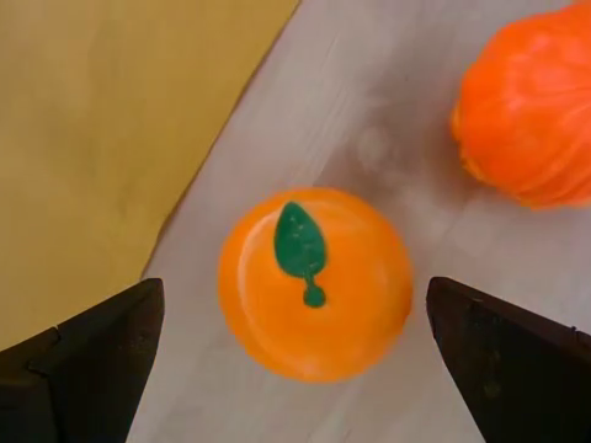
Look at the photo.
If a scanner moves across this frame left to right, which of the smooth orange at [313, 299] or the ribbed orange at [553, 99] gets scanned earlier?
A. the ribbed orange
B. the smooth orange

B

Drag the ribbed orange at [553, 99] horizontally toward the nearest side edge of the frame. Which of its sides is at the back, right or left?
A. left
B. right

A

